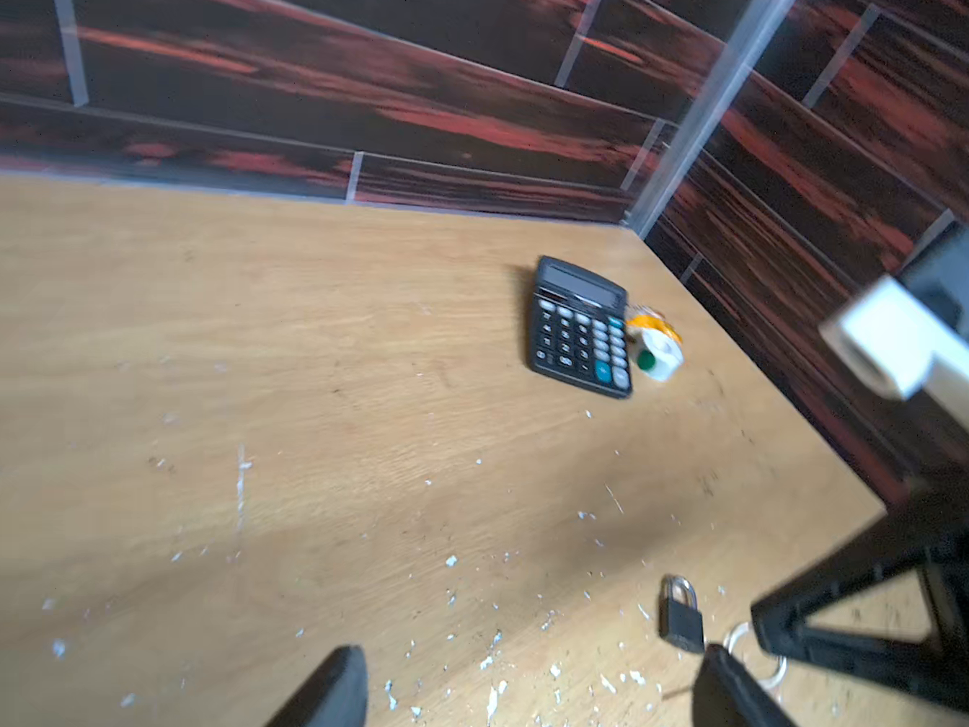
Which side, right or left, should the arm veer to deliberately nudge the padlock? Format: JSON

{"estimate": "right"}

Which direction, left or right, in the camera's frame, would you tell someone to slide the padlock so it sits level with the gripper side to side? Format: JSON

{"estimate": "left"}

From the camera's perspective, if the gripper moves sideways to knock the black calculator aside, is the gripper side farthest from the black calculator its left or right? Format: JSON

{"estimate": "left"}

